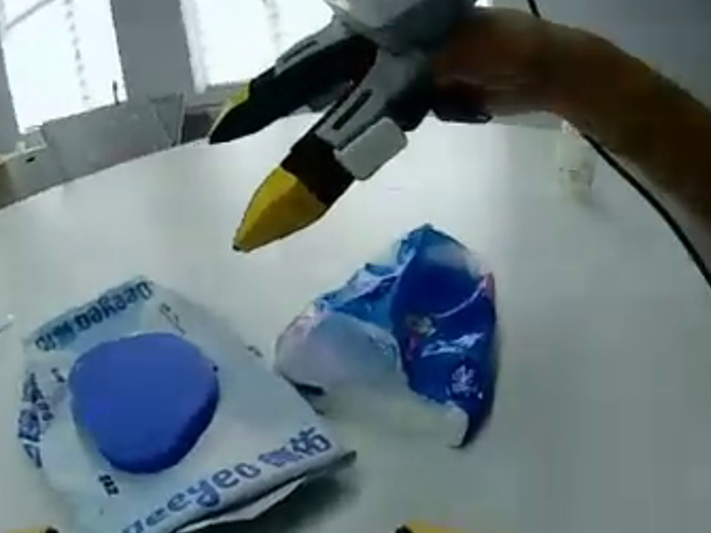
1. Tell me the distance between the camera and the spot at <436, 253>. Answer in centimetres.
About 27.7 cm.
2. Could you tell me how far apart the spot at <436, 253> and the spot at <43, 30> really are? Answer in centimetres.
About 418.0 cm.
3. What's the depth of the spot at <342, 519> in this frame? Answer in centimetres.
About 15.5 cm.
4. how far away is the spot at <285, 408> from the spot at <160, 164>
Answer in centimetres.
About 86.9 cm.
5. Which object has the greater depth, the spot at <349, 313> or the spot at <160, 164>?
The spot at <160, 164>.
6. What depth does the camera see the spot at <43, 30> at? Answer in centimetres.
About 280.5 cm.
